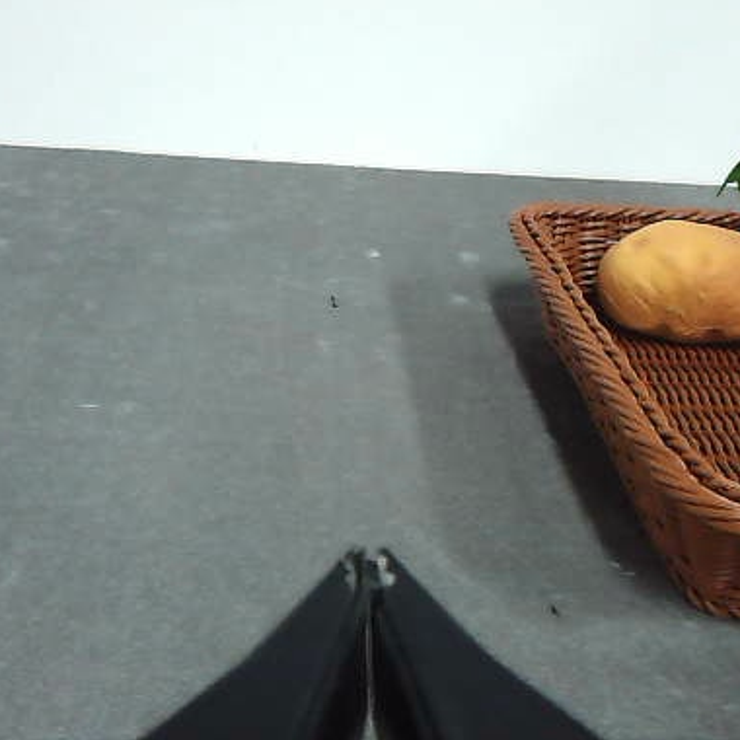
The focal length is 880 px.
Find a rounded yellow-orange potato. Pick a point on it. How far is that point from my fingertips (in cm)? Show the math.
Where the fingertips would meet: pixel (368, 579), depth ≈ 13.3 cm
Rounded yellow-orange potato: pixel (680, 281), depth ≈ 44.1 cm
Forward = object depth − fingertip depth = 44.1 − 13.3 = 30.8 cm
Right of the fingertips ≈ 15.5 cm
Down from the fingertips ≈ -8.6 cm
Distance = √(forward² + right² + down²) = √(30.8² + 15.5² + (-8.6)²) = 35.5 cm
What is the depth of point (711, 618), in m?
0.310
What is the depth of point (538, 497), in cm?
36.3
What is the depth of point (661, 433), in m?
0.292
